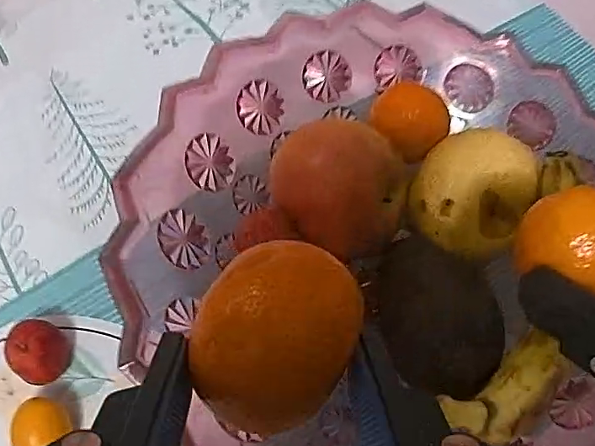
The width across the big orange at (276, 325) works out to 3.5 cm.
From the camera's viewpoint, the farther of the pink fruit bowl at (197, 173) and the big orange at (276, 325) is the pink fruit bowl.
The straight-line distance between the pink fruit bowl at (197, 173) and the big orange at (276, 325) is 16.1 cm.
